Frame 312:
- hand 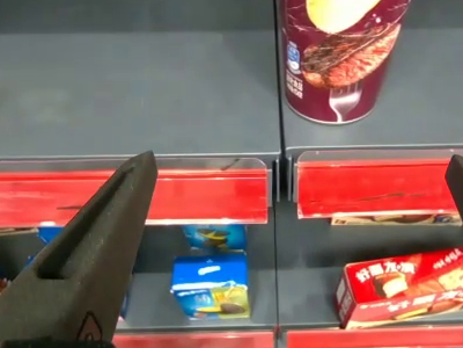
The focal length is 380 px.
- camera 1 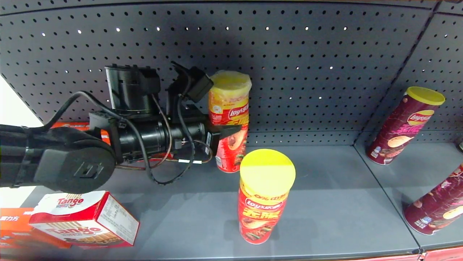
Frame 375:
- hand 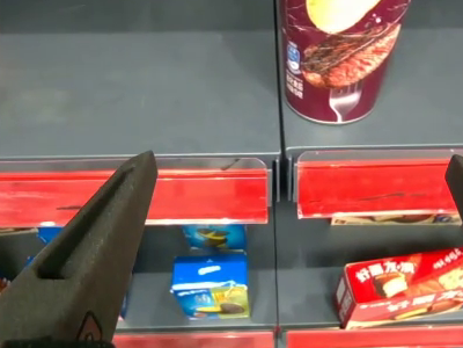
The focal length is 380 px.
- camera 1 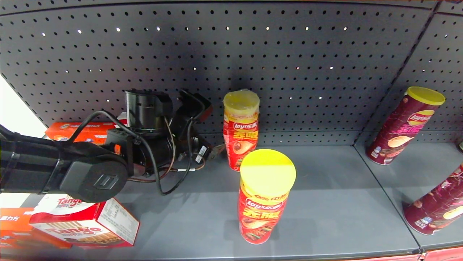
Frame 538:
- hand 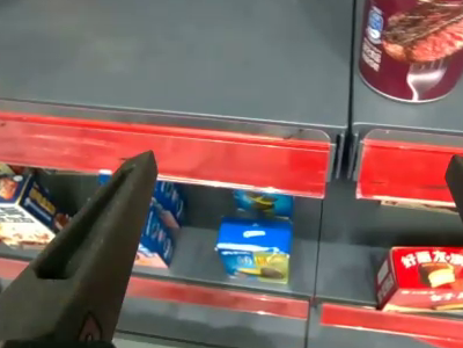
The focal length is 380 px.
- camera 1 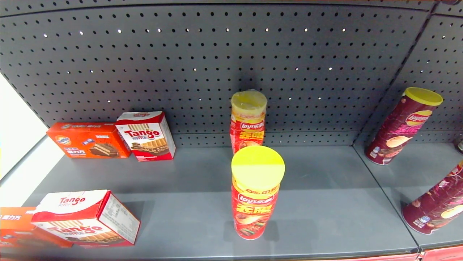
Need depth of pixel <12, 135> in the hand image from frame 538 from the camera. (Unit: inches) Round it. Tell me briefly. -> Around 11 inches.
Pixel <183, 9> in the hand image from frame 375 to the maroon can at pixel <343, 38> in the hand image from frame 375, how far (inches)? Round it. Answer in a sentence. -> That's roughly 8 inches.
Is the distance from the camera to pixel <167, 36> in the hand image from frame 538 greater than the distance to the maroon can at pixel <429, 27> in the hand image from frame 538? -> Yes.
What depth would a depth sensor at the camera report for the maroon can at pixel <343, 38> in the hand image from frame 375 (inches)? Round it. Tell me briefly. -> 8 inches.
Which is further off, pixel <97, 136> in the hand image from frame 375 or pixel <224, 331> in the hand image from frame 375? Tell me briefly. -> Pixel <224, 331> in the hand image from frame 375, I'd say.
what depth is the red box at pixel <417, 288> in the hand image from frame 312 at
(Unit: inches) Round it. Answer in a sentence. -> I'd estimate 19 inches.
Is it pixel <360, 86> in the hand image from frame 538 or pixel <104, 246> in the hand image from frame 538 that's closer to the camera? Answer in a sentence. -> Pixel <104, 246> in the hand image from frame 538 is closest.
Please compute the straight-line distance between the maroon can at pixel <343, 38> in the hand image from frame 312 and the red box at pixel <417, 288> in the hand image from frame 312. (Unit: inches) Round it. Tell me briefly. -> Looks like 15 inches.
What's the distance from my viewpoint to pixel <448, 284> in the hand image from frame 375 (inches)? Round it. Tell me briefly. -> 19 inches from the camera.
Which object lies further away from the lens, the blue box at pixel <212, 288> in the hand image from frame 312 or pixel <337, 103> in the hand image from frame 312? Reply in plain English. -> The blue box at pixel <212, 288> in the hand image from frame 312, I'd say.
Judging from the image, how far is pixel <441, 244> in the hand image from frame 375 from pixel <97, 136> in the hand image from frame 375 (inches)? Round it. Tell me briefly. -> Best guess: 23 inches.
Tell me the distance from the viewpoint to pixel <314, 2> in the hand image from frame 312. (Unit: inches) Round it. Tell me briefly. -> Approximately 8 inches.
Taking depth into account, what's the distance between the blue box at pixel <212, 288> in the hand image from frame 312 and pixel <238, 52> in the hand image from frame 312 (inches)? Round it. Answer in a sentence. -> My estimate is 12 inches.
